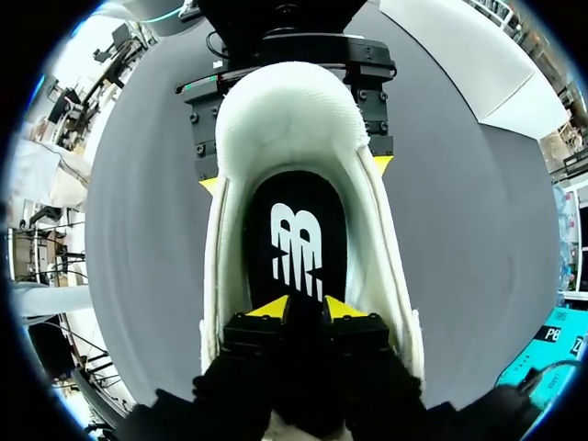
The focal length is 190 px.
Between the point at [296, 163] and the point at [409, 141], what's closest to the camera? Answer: the point at [296, 163]
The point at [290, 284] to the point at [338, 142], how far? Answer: ~0.082 metres
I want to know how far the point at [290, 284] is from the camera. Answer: ~0.111 metres
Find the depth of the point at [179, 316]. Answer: ~0.146 metres
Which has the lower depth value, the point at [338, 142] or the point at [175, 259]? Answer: the point at [338, 142]
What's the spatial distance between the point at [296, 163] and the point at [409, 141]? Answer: ~0.132 metres
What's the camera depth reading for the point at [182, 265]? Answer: ~0.152 metres
